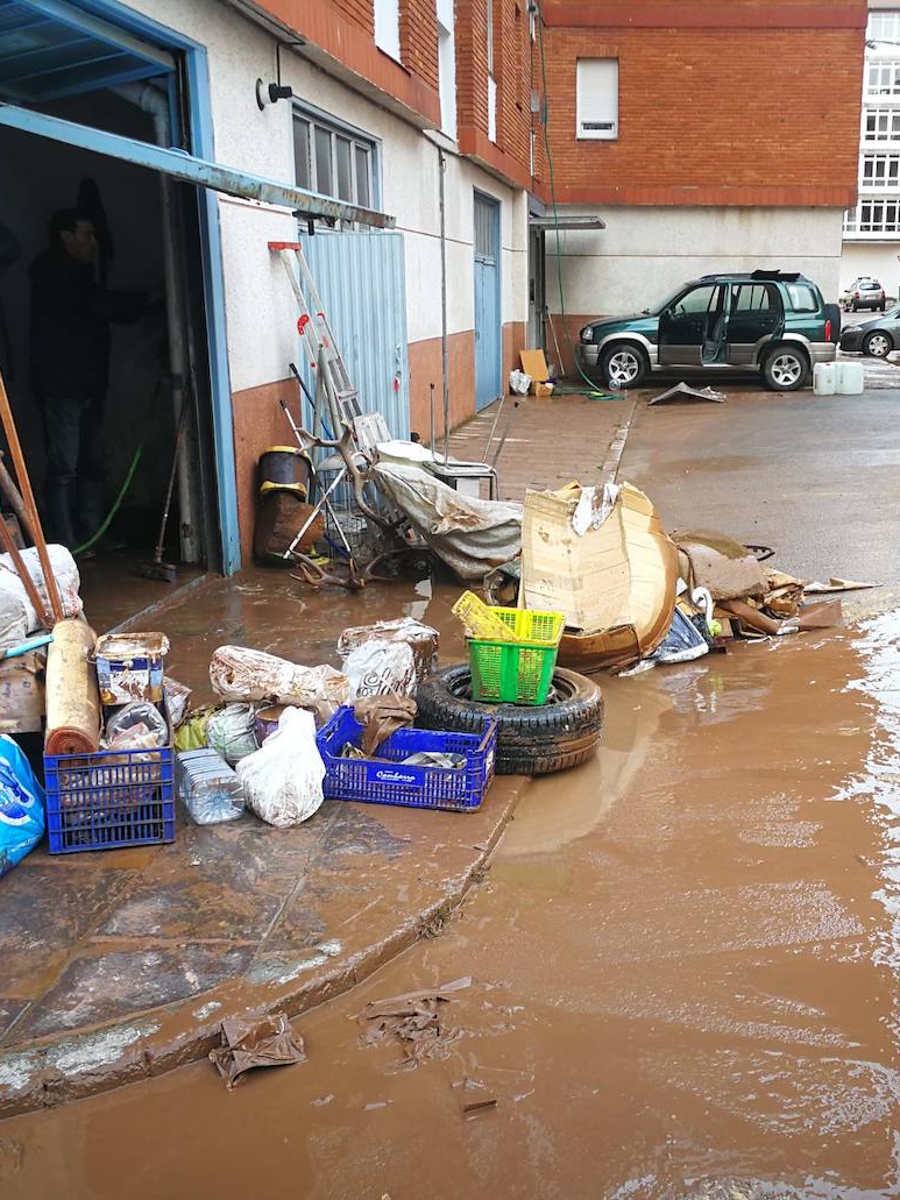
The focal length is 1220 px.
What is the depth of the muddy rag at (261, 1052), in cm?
318.6
